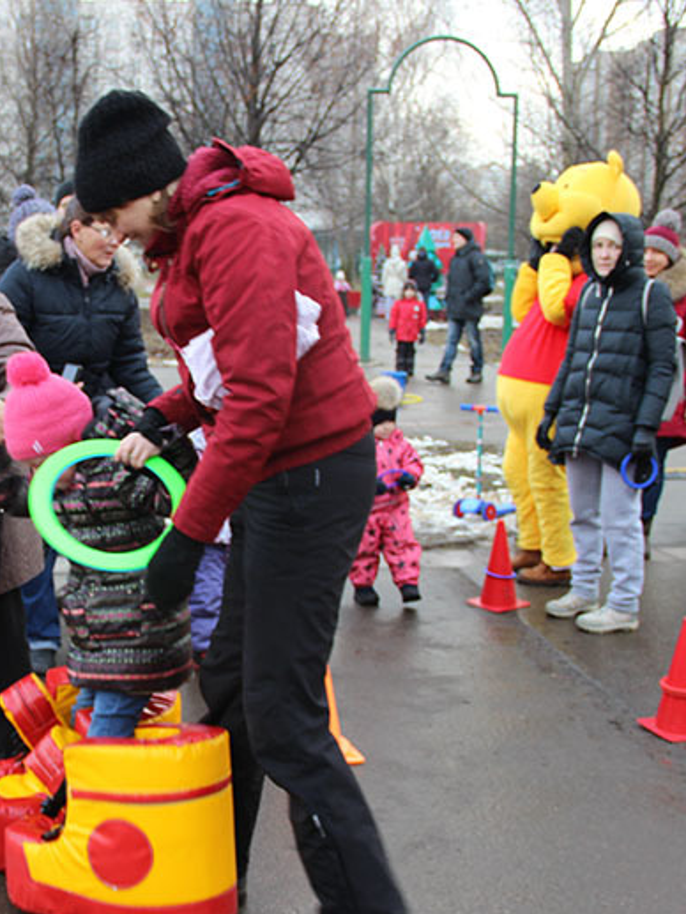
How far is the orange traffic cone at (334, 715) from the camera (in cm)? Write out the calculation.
Edge pixels: (325, 675), (360, 766)
Actual size: about 36.1 cm
Size in the image = sqrt((360 - 325)^2 + (766 - 675)^2) = 97 px
Focal length: about 1210 px
Distance from the camera = focal length * actual size / size in the image = 1210 * 36.1 / 97 = 450.3 cm
